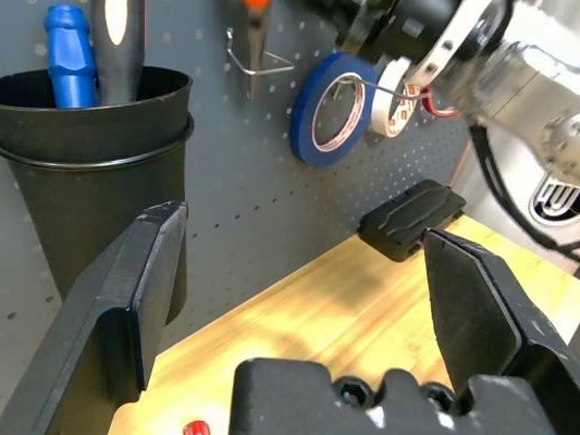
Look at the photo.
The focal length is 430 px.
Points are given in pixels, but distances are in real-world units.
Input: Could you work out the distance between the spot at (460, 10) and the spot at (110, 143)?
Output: 7.7 inches
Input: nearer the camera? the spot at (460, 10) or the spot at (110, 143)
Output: the spot at (110, 143)
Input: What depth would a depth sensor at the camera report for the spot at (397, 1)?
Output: 9.2 inches
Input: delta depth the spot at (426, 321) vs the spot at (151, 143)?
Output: 13.1 inches
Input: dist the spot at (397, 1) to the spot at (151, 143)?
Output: 6.3 inches
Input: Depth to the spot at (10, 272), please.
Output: 10.0 inches
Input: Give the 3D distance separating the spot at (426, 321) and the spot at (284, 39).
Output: 13.7 inches
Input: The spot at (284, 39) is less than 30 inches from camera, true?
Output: yep
